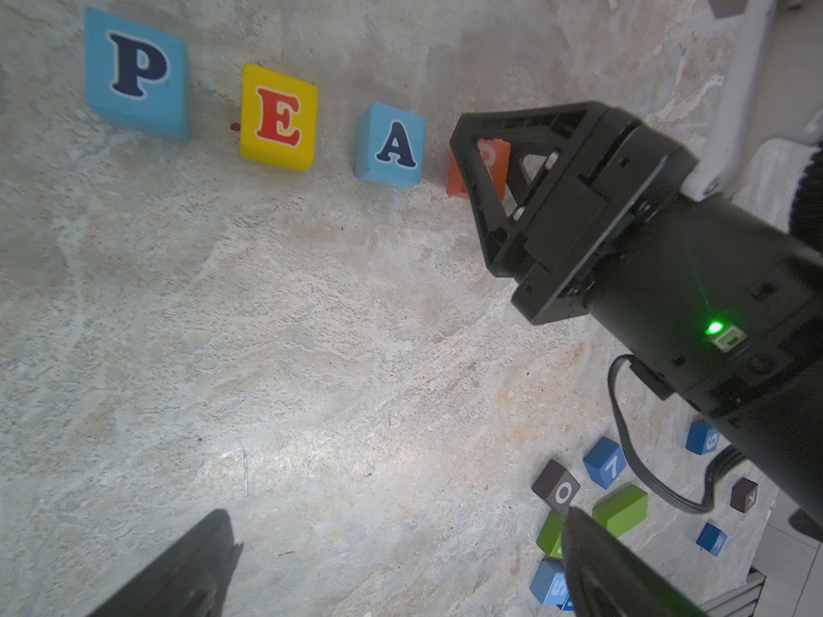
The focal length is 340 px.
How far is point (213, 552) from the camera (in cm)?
8.2
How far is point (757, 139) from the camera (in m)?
0.12
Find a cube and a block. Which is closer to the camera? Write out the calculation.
Cube: at (278, 131), depth: about 14.0 cm
Block: at (134, 58), depth: about 11.8 cm
Depths: 11.8 < 14.0
Closer: block
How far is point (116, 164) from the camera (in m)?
0.13
